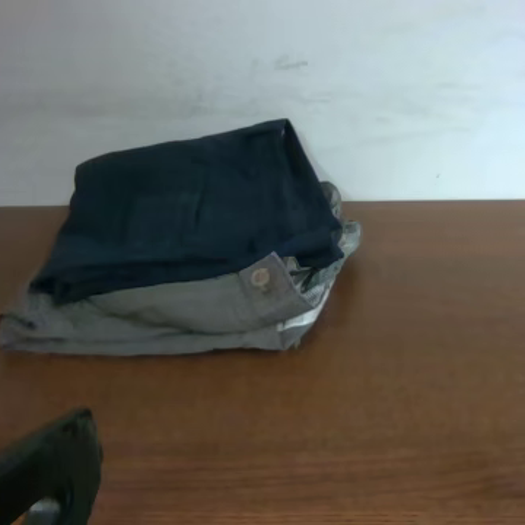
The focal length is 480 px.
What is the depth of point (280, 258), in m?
0.374
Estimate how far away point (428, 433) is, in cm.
30.0
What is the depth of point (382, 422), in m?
0.308
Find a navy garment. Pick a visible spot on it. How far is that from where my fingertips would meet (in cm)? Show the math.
Where the fingertips would meet: at (327, 431), depth ≈ 9.5 cm
Navy garment: at (187, 206), depth ≈ 44.5 cm
Forward = object depth − fingertip depth = 44.5 − 9.5 = 35.0 cm
Right of the fingertips ≈ -13.6 cm
Down from the fingertips ≈ -8.7 cm
Straight-line distance = √(forward² + right² + down²) = √(35.0² + (-13.6)² + (-8.7)²) = 38.5 cm
